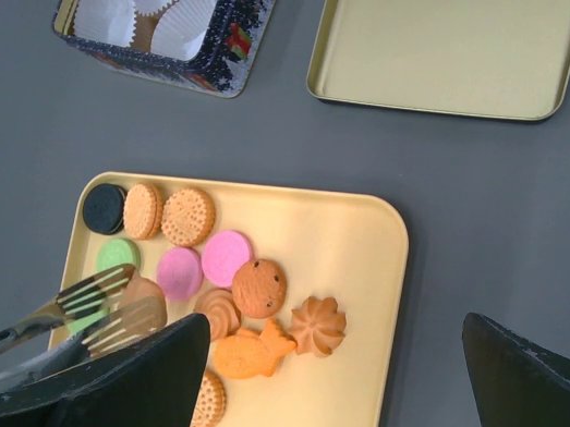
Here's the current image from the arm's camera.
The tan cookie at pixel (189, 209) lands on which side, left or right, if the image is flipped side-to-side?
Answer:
right
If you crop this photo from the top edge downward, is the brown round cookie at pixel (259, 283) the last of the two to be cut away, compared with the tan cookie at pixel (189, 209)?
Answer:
yes
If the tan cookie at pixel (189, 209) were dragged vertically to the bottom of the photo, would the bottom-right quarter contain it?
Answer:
no
